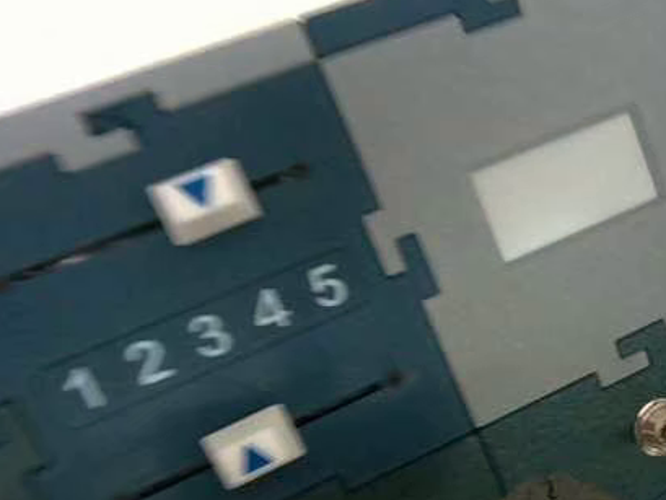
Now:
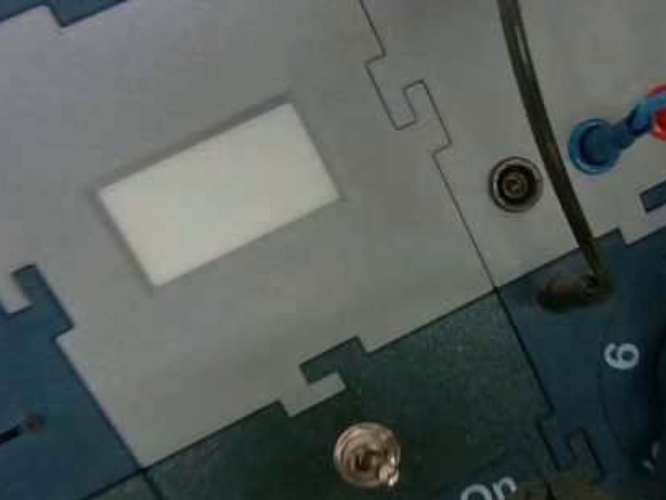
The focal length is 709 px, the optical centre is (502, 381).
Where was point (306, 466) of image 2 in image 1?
[612, 435]
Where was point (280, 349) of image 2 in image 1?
[602, 326]
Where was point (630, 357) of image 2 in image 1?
out of view
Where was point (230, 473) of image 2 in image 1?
[549, 436]
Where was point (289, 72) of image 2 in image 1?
[633, 88]
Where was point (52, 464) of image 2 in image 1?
[404, 419]
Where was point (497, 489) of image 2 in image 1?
out of view
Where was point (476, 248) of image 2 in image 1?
out of view
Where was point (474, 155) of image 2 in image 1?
out of view
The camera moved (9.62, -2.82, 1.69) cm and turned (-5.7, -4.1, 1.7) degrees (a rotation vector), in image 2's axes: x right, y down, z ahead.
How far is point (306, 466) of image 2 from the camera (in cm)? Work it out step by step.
Match in image 1: (612, 435)
Lens distortion: small
Corrected for the turn = (612, 435) rotated by (5.7, 4.1, -1.7) degrees = (665, 361)
Disparity in x = 665 - 306 = 359 px
Pixels from centre = 665 - 502 = 163 px
Depth = (focal length · move right - pixels from centre · move ahead) / disparity = (709 · 9.62 - 163 · 1.69) / 359 = (6820.58 - 275.47) / 359 = 6545.11 / 359 = 18.2 cm
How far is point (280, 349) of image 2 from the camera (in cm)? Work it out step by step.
Match in image 1: (602, 326)
Lens distortion: small
Corrected for the turn = (602, 326) rotated by (5.7, 4.1, -1.7) degrees = (653, 249)
Disparity in x = 653 - 280 = 373 px
Pixels from centre = 653 - 502 = 151 px
Depth = (focal length · move right - pixels from centre · move ahead) / disparity = (709 · 9.62 - 151 · 1.69) / 373 = (6820.58 - 255.19) / 373 = 6565.39 / 373 = 17.6 cm
